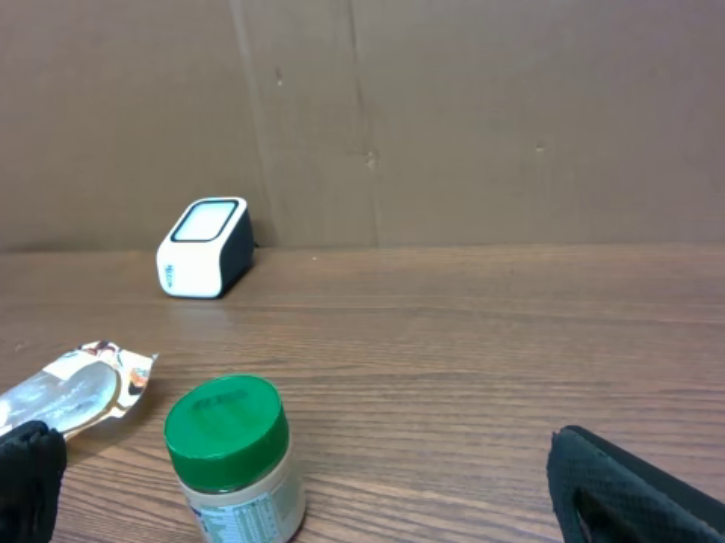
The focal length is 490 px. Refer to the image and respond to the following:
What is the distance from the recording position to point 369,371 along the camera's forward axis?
0.417 metres

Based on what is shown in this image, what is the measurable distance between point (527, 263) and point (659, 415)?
0.245 meters

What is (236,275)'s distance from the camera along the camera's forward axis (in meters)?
0.597

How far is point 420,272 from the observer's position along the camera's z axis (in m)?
0.575

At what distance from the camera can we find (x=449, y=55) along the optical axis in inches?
21.13

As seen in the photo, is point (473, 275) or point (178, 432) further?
point (473, 275)

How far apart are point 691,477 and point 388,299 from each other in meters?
0.291

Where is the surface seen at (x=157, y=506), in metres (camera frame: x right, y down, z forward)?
(-0.135, 0.155, 0.310)

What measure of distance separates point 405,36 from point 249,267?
1.097ft

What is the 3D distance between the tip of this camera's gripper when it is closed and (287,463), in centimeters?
18.6

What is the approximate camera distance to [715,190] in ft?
1.759

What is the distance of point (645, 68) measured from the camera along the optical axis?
0.502 m

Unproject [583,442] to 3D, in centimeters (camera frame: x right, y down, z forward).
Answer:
(3.9, 3.0, 9.0)

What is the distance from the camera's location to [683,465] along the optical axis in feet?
1.005

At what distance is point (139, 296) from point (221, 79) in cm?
29.7

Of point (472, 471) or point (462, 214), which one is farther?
point (462, 214)

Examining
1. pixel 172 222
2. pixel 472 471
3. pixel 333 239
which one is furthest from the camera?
pixel 172 222

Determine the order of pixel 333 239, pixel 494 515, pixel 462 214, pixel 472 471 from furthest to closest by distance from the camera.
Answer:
pixel 333 239
pixel 462 214
pixel 472 471
pixel 494 515

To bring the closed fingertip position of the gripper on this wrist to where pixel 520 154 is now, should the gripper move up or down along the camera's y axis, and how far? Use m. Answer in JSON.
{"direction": "up", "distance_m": 0.166}

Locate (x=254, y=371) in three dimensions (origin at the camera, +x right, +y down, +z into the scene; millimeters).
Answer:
(-97, 90, 433)

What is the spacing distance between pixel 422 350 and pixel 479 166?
0.835ft

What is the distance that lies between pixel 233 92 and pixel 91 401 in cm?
42.0

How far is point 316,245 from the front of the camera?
68.3 centimetres

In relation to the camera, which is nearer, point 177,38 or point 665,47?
point 665,47

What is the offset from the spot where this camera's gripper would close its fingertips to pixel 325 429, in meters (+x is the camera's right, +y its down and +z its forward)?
(-0.018, 0.082, 0.266)

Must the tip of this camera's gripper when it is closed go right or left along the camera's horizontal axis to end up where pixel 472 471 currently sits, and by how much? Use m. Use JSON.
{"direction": "right", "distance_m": 0.077}

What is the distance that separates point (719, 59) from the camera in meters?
0.487
